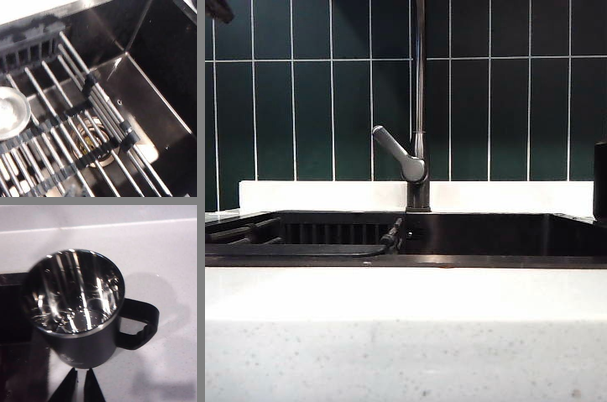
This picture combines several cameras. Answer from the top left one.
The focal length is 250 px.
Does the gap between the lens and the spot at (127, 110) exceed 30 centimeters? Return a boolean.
True
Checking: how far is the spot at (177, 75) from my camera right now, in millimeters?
About 560 millimeters.
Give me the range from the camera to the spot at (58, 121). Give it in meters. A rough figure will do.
About 0.40 meters.
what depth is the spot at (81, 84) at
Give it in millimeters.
About 426 millimeters.
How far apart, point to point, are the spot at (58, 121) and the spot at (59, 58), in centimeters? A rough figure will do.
About 13 centimeters.
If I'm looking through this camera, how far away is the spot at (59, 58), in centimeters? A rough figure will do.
About 46 centimeters.
